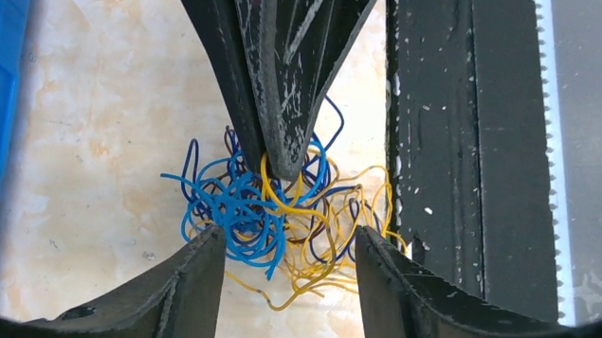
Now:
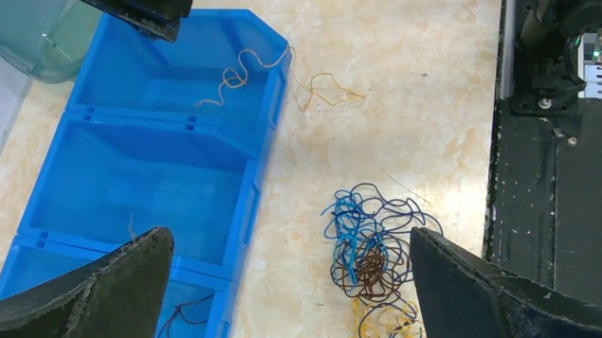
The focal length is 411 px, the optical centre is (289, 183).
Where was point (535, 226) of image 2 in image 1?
[451, 99]
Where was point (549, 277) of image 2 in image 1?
[474, 167]
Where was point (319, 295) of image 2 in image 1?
[147, 240]
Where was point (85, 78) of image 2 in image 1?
out of view
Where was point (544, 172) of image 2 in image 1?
[458, 23]
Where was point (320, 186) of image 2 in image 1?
[132, 64]
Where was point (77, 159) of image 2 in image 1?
out of view
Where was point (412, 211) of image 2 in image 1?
hidden
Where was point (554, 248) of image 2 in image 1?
[477, 126]
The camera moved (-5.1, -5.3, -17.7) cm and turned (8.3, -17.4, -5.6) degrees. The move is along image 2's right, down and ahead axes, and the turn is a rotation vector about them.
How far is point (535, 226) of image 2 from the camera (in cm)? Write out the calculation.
Same point in image 1: (451, 99)
Lens distortion: small
Corrected for the turn = (451, 99) rotated by (-8.3, 17.4, 5.6) degrees = (622, 175)
Disparity in x = 622 - 535 = 87 px
Pixels from centre = 622 - 289 = 333 px
Depth = (focal length * move right - pixels from centre * move ahead) / disparity = (411 * (-5.1) - 333 * (-17.7)) / 87 = (-2096.1 - (-5894.1)) / 87 = 3798 / 87 = 43.7 cm
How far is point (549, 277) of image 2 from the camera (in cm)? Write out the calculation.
Same point in image 1: (474, 167)
Lens distortion: small
Corrected for the turn = (474, 167) rotated by (-8.3, 17.4, 5.6) degrees = (655, 260)
Disparity in x = 655 - 549 = 106 px
Pixels from centre = 655 - 289 = 366 px
Depth = (focal length * move right - pixels from centre * move ahead) / disparity = (411 * (-5.1) - 366 * (-17.7)) / 106 = (-2096.1 - (-6478.2)) / 106 = 4382.1 / 106 = 41.3 cm
